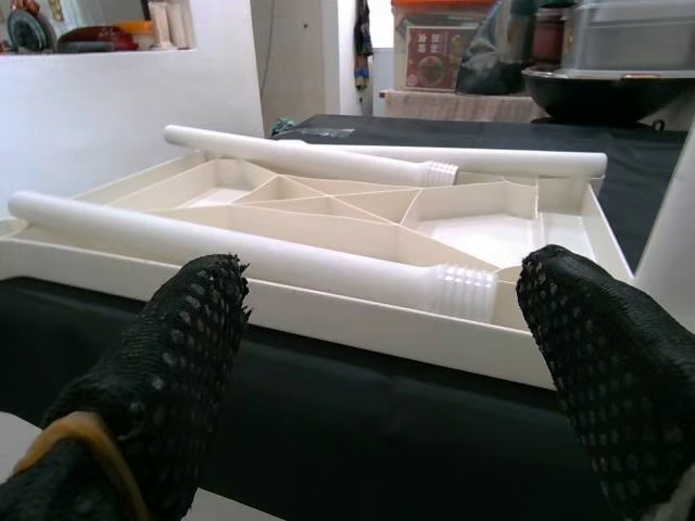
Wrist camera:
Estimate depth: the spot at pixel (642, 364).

About 6.2 centimetres.

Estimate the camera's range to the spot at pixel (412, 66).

Roughly 133.1 centimetres from the viewpoint.

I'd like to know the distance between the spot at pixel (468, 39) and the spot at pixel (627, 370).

Around 137.6 centimetres.

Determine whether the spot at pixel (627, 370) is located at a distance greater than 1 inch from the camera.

yes

